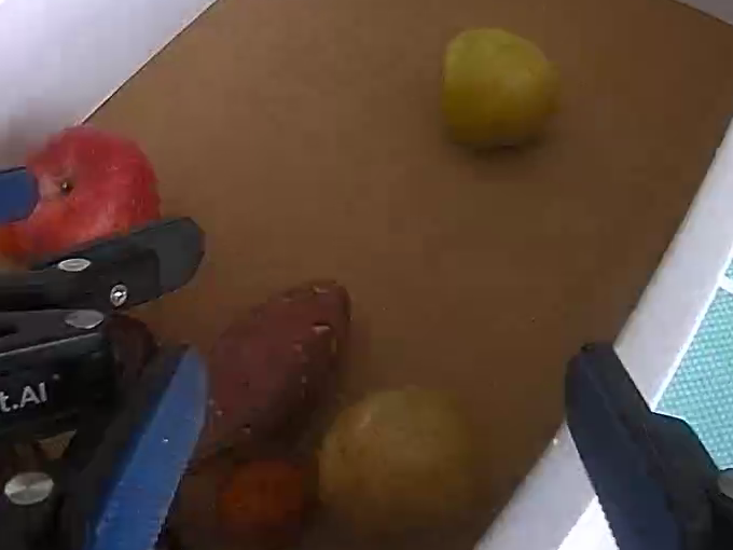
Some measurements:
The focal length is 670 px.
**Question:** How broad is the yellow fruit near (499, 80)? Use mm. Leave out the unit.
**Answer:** 47

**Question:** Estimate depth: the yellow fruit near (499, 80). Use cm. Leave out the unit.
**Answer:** 26.0

